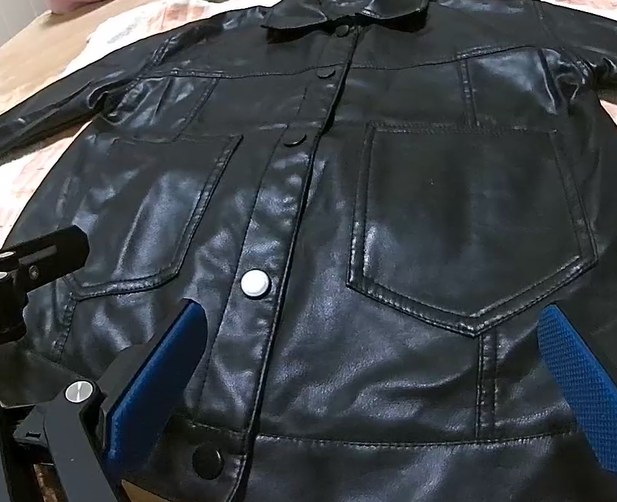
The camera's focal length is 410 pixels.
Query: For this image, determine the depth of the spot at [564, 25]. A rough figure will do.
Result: The depth is 30 cm.
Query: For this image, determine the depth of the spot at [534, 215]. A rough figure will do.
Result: The depth is 19 cm.
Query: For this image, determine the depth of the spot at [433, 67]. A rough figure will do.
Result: The depth is 31 cm.
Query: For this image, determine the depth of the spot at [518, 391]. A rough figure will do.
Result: The depth is 15 cm.
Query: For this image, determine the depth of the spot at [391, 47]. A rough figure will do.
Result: The depth is 35 cm.
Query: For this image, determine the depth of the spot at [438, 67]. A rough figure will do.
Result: The depth is 31 cm.
